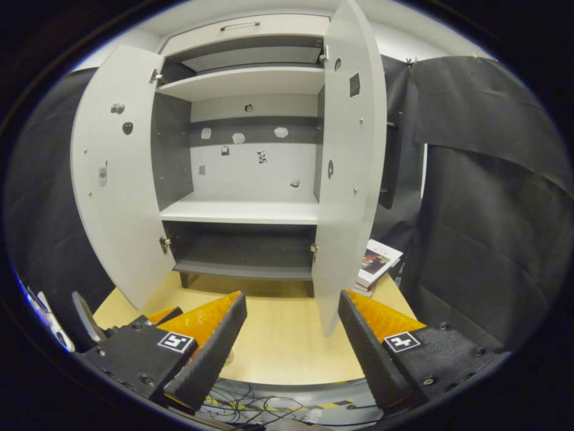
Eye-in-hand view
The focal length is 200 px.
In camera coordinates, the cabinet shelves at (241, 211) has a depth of 53.2 centimetres.
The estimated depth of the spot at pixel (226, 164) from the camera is 66.6 centimetres.
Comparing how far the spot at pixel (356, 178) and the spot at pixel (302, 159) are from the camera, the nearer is the spot at pixel (356, 178).
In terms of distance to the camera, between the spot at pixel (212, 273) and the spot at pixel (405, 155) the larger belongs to the spot at pixel (405, 155).
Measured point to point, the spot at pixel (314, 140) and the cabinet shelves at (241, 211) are 37.2 centimetres apart.
